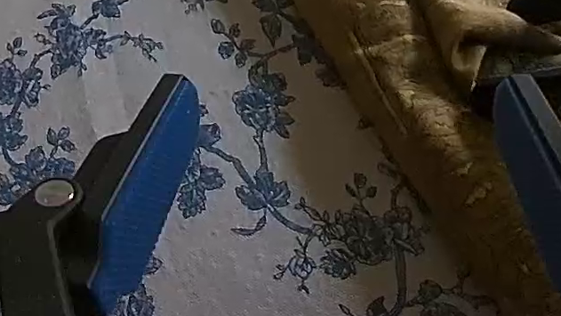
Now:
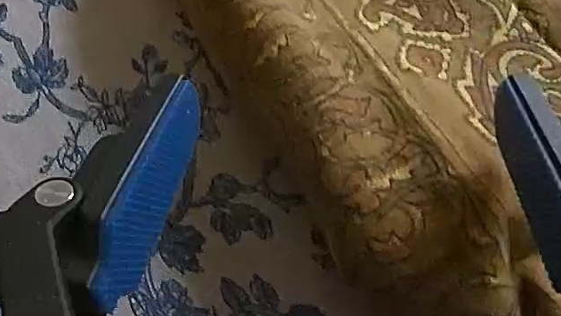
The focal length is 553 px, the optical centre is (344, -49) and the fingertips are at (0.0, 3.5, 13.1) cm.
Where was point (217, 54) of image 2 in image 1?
[427, 189]
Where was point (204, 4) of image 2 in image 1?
[419, 151]
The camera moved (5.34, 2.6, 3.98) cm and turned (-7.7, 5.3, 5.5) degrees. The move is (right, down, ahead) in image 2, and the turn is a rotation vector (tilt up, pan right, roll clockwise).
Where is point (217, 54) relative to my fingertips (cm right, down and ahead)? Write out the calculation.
In image 1: (427, 189)
Lens distortion: large, but it has little effect on this depth
With the camera's turn undone = (427, 189) rotated by (7.7, -5.3, -5.5) degrees = (390, 97)
Shift in x = 390 - 217 = 173 px
Pixels from centre = 390 - 344 = 46 px
Depth = (focal length · move right - pixels from centre · move ahead) / shift = (553 · 5.34 - 46 · 3.98) / 173 = (2953.02 - 183.08) / 173 = 2769.94 / 173 = 16.0 cm
Right of the camera ≈ -3.8 cm
Down from the camera ≈ 3.1 cm
From the fingertips = (right, down, depth) - fingertips = (-3.8, 3.1, 16.0) - (0.0, 3.5, 13.1) = (-3.8, -0.4, 2.9) cm
Would the fingertips close on that exact spot? no
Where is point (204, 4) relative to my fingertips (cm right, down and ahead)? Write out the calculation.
In image 1: (419, 151)
Lens distortion: large, but it has little effect on this depth
With the camera's turn undone = (419, 151) rotated by (7.7, -5.3, -5.5) degrees = (380, 64)
Shift in x = 380 - 204 = 176 px
Pixels from centre = 380 - 344 = 36 px
Depth = (focal length · move right - pixels from centre · move ahead) / shift = (553 · 5.34 - 36 · 3.98) / 176 = (2953.02 - 143.28) / 176 = 2809.74 / 176 = 16.0 cm
Right of the camera ≈ -4.2 cm
Down from the camera ≈ 1.6 cm
From the fingertips = (right, down, depth) - fingertips = (-4.2, 1.6, 16.0) - (0.0, 3.5, 13.1) = (-4.2, -1.9, 2.9) cm
Would the fingertips close on that exact spot? no
